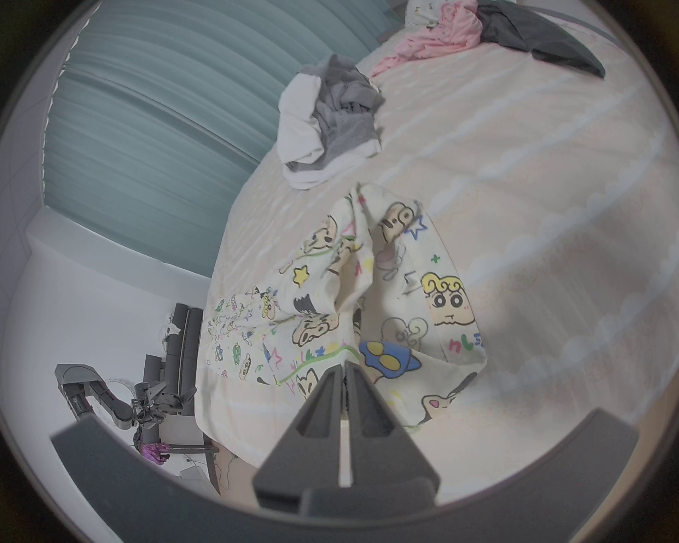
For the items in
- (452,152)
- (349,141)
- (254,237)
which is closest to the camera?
(452,152)

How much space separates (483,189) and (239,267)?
22.86 inches

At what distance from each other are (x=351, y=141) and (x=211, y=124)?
57.10 inches

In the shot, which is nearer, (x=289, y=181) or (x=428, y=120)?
(x=428, y=120)

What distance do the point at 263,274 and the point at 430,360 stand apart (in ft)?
1.116

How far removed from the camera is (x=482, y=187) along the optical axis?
12.5cm

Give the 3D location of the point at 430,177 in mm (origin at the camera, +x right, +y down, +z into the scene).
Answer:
(96, -97, 165)

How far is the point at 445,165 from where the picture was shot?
0.513 feet

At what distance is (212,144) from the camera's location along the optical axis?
104.3 cm

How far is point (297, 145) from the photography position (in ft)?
1.056

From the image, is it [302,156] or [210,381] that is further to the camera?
[210,381]

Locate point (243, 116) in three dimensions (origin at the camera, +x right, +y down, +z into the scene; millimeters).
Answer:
(-677, -1108, 960)

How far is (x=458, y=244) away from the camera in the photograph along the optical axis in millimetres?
130

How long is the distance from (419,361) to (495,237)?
106mm

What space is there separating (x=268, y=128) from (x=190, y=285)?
1964mm

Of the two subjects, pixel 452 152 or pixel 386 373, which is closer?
pixel 386 373

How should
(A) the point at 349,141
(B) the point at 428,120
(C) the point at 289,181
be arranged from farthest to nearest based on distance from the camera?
(C) the point at 289,181 → (A) the point at 349,141 → (B) the point at 428,120

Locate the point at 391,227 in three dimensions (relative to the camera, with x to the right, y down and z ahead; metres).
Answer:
(0.049, -0.041, 0.164)

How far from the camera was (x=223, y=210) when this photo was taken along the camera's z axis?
1516 mm

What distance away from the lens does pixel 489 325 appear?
9.8cm

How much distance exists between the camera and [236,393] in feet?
0.966

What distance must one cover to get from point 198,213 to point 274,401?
1923 mm

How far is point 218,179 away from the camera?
1272 mm
